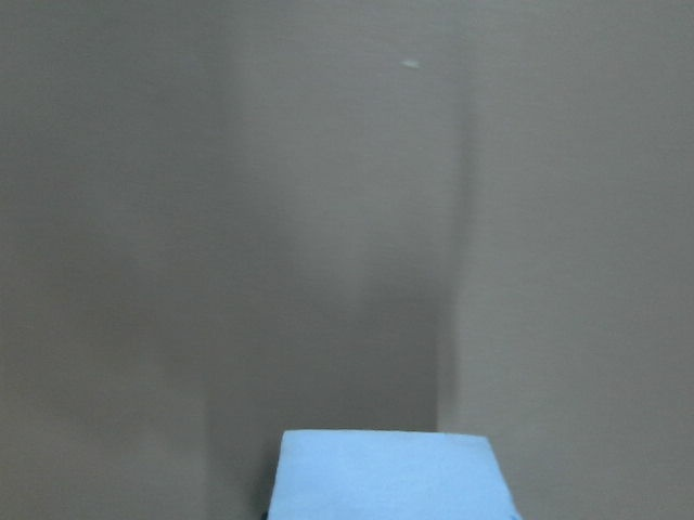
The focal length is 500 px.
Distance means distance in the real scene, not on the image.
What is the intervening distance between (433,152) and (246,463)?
12.6 centimetres

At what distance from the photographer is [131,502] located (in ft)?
0.562

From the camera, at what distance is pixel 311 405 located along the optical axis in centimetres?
17.6

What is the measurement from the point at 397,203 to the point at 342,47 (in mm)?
55

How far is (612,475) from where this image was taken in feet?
0.613

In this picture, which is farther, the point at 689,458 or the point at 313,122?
the point at 689,458

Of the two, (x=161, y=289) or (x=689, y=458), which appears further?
(x=689, y=458)

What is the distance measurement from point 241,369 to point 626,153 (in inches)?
6.14

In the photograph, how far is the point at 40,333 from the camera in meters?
0.165

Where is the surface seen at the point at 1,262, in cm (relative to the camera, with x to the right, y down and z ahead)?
(-11.2, 0.0, 16.3)

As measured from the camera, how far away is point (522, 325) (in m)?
0.181

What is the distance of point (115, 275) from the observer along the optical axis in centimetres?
16.7

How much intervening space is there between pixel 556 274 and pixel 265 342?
10.6cm

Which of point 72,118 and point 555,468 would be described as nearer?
point 72,118

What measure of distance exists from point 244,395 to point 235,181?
73 millimetres

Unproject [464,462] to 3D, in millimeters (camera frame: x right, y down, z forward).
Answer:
(32, 55, 138)

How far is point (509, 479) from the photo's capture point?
182mm

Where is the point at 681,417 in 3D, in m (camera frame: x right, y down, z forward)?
(0.126, 0.059, 0.189)

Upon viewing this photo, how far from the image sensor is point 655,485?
18.9 centimetres

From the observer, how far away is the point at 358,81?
170 mm

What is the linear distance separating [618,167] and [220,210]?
141 millimetres
